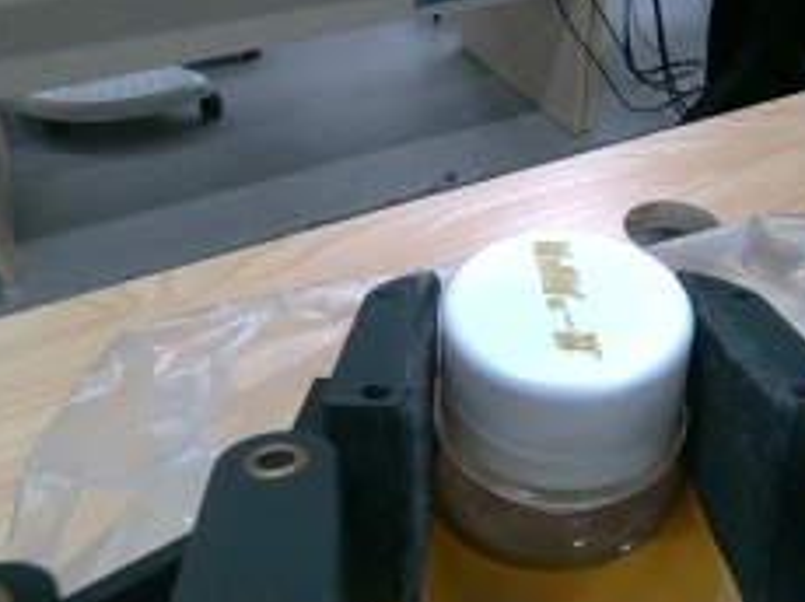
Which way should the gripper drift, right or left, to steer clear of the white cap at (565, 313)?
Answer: Left
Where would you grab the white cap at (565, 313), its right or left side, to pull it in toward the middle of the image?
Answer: Left
